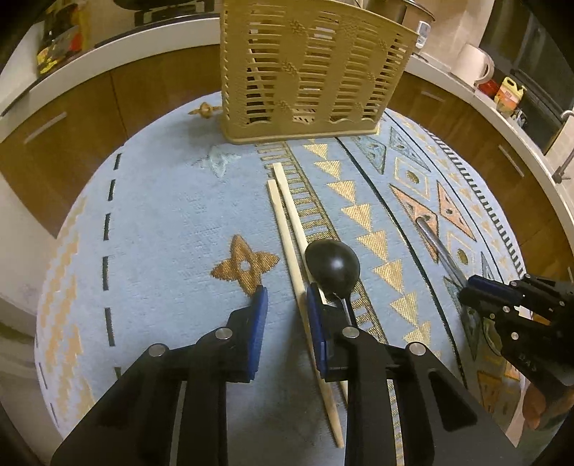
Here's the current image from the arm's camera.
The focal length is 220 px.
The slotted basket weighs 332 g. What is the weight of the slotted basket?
332 g

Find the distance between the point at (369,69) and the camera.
154 millimeters.

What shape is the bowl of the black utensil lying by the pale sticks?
Round

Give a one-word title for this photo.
Chopsticks

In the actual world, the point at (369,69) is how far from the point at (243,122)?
133 millimeters.

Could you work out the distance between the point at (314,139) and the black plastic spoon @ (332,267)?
147 millimeters.

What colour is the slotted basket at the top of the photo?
Yellow-tan

